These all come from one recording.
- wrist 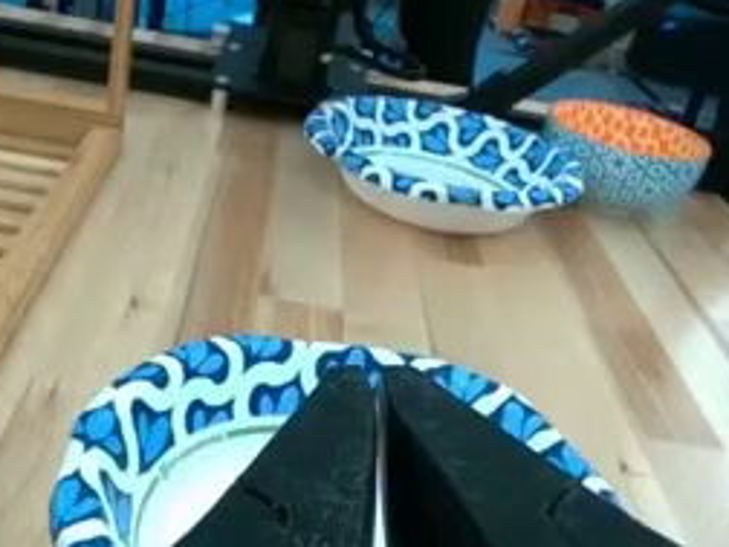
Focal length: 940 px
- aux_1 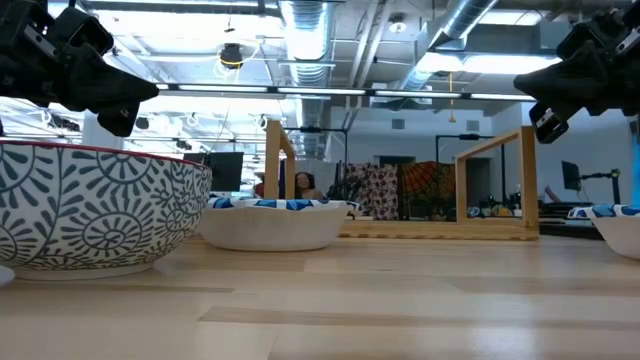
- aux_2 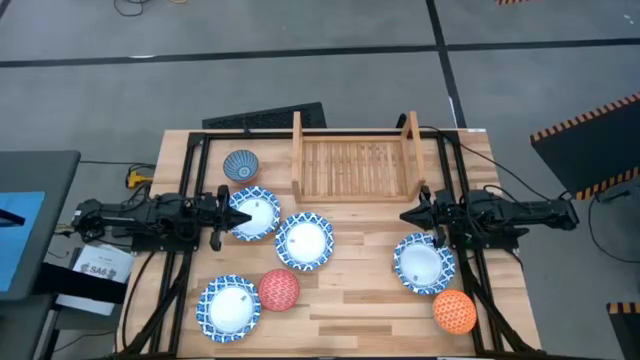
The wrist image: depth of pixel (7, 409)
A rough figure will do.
0.36 m.
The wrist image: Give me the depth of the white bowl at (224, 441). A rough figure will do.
0.35 m.
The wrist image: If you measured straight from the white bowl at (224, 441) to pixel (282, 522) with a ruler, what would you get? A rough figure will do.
0.29 m.
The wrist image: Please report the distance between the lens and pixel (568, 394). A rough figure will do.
0.47 m.
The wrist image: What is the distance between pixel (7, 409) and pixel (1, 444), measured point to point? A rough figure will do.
0.02 m.
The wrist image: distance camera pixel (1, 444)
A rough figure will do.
0.34 m.
